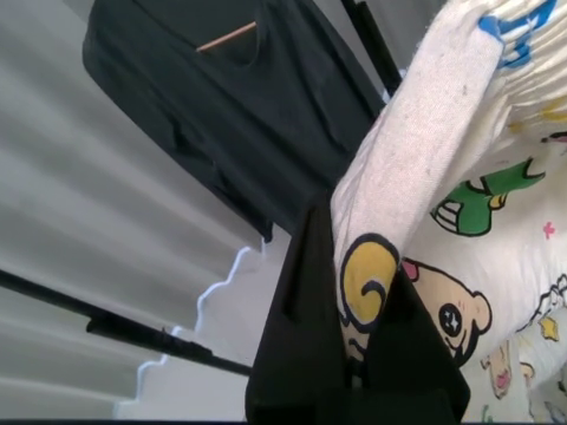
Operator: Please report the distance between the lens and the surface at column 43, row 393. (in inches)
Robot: It's 52.3 inches away.
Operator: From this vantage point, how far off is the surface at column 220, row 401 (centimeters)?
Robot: 131.8 centimeters from the camera.
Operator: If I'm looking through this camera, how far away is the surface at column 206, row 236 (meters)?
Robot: Roughly 1.466 meters.
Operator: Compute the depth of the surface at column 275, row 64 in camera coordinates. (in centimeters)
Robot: The surface at column 275, row 64 sits about 54.6 centimeters away.
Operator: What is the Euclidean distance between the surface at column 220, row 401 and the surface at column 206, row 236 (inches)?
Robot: Straight line: 23.1 inches.
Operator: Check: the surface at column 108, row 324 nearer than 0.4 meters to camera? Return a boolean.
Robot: False
